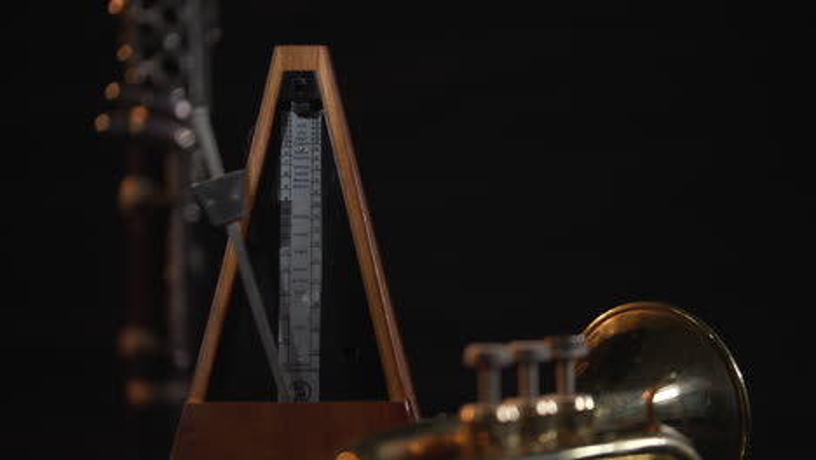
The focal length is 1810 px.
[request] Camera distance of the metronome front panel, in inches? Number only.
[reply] 33.7
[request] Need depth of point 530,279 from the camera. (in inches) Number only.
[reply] 43.9
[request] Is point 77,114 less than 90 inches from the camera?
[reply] yes
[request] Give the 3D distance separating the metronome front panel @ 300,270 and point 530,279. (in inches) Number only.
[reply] 11.3
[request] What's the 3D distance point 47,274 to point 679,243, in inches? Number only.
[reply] 15.1
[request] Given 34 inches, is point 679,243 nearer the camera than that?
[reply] no
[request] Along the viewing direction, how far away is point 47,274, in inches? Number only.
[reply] 43.0
